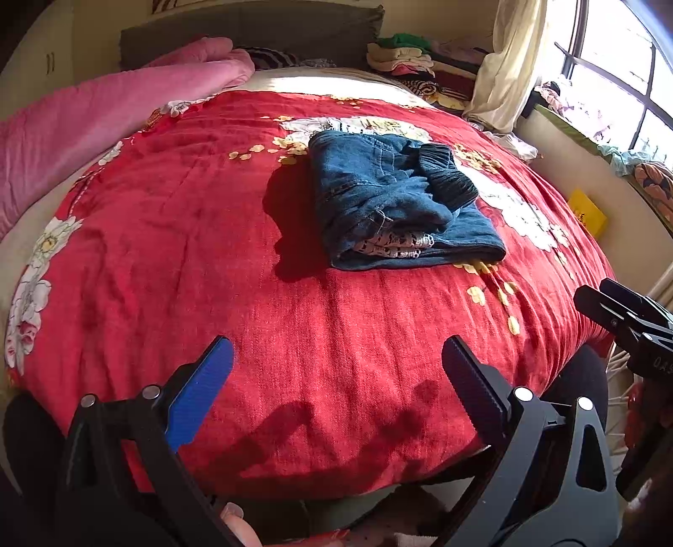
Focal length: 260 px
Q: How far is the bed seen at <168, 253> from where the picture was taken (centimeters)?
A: Depth: 18.1 centimeters.
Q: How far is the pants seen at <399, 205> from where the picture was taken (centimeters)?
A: Depth: 16.5 centimeters.
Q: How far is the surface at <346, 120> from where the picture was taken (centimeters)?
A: Depth: 41.7 centimeters.
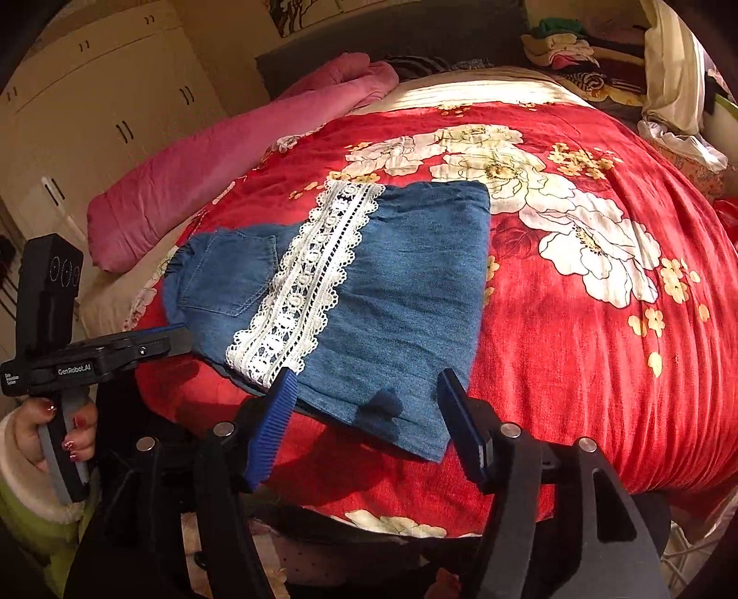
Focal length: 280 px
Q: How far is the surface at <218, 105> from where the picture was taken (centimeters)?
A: Depth: 210.6 centimeters.
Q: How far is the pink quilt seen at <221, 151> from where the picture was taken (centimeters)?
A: Depth: 61.8 centimeters.
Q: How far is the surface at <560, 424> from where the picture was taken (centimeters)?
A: Depth: 12.3 centimeters.
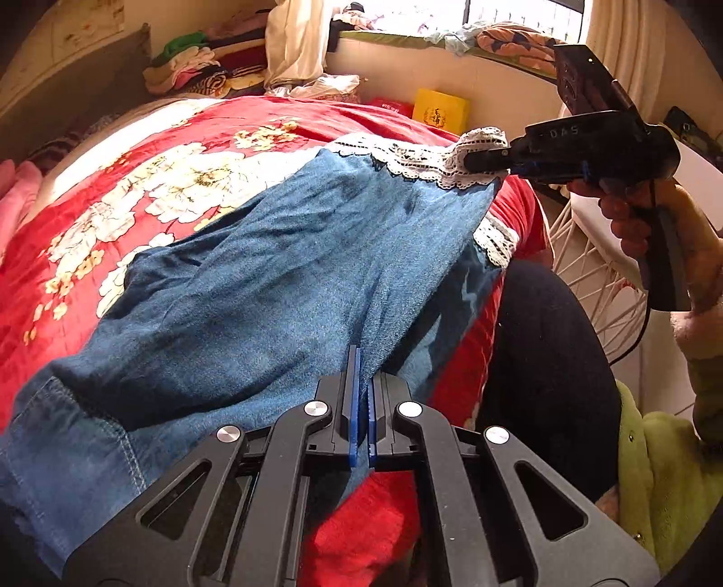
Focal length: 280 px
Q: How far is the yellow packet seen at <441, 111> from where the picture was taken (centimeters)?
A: Depth: 117.6 centimeters.
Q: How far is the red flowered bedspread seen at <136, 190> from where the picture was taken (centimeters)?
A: Depth: 26.1 centimeters.
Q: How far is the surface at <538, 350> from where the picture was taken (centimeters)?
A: Depth: 21.6 centimeters.
